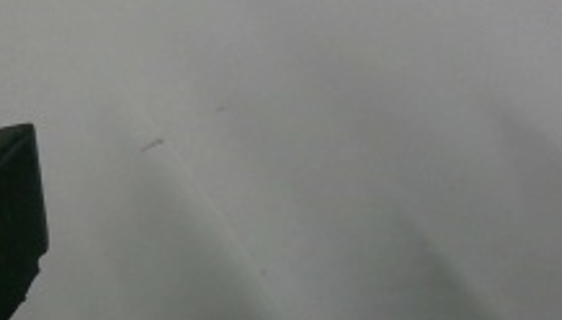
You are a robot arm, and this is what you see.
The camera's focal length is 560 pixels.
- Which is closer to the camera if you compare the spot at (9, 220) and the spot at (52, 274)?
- the spot at (9, 220)
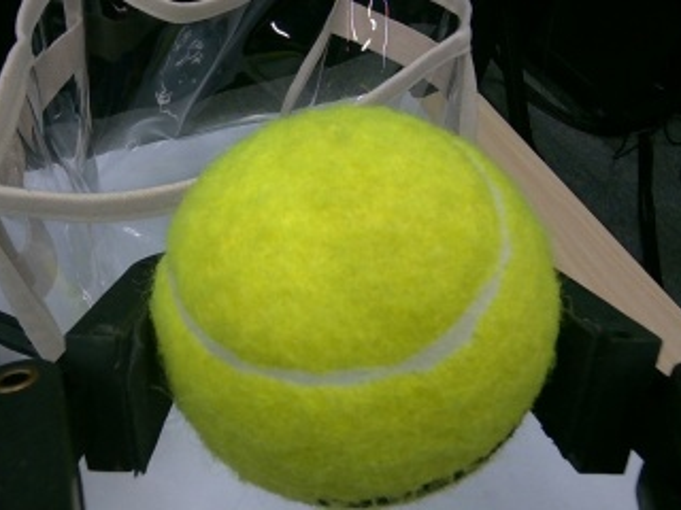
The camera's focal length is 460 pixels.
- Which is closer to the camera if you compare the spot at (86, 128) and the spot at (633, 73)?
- the spot at (86, 128)
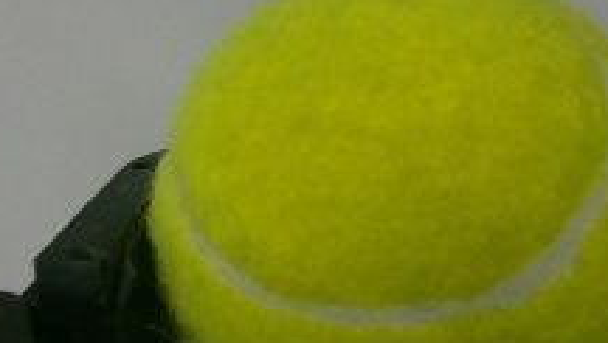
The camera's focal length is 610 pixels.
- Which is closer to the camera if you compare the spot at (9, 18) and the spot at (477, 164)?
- the spot at (477, 164)
